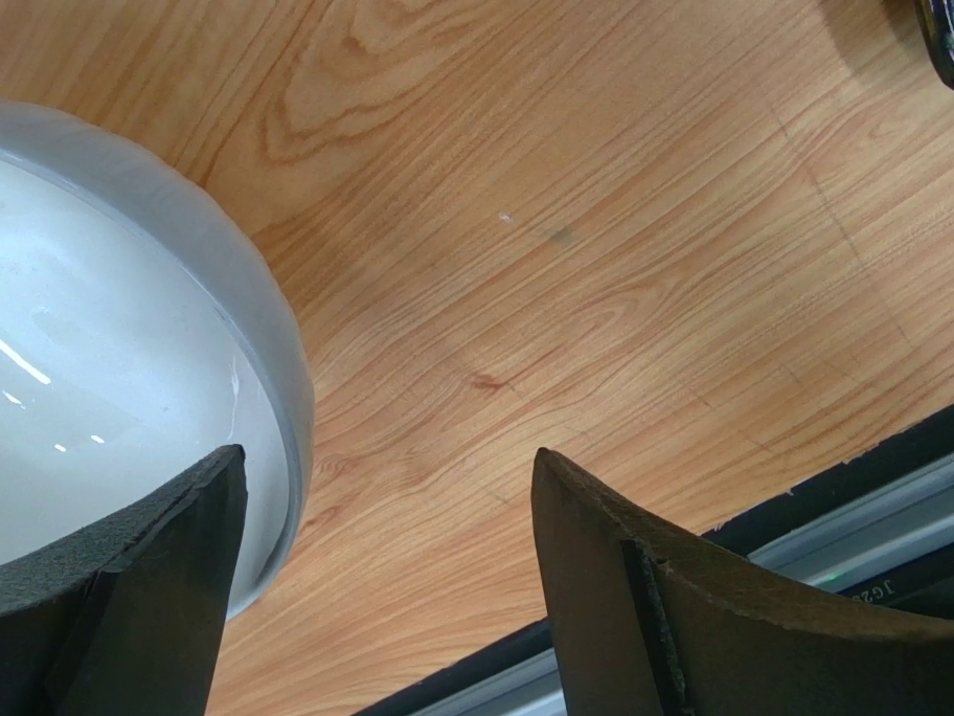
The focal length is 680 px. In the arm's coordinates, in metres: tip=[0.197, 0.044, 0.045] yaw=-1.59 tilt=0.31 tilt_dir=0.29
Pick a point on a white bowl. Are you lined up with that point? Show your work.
White bowl: pixel (8, 333)
Going straight down, the gripper lands at: (405, 371)
Offset right in the picture ≈ -0.098 m
Offset up in the picture ≈ 0.014 m
Picture right, in the arm's axes = (cos(yaw), sin(yaw)) = (cos(-1.59), sin(-1.59)) = (-0.019, -1.000)
Picture up, in the arm's axes = (-sin(yaw), cos(yaw)) = (1.000, -0.019)
Move = offset right × picture right + offset up × picture up = -0.098 × (-0.019, -1.000) + 0.014 × (1.000, -0.019) = (0.016, 0.098) m
Goal = tip + move = (0.197, 0.044) + (0.016, 0.098) = (0.213, 0.142) m
Distance to move = √(0.016² + 0.098²) = 0.099 m
Lined up (within 0.02 m)? 0.099 ≥ 0.02, so no
